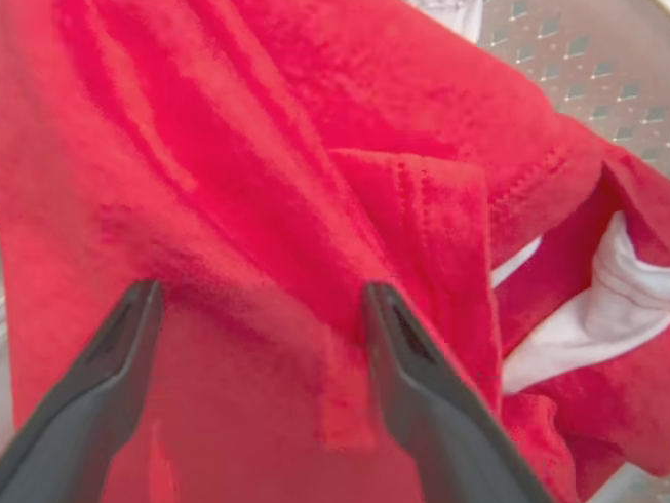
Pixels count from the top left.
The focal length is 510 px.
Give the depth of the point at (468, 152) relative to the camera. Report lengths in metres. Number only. 0.13
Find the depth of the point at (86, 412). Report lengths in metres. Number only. 0.07
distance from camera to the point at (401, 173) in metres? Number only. 0.12
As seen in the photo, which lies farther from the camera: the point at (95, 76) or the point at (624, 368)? point at (624, 368)
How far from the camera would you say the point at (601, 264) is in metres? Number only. 0.17
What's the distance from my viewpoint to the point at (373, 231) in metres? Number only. 0.12
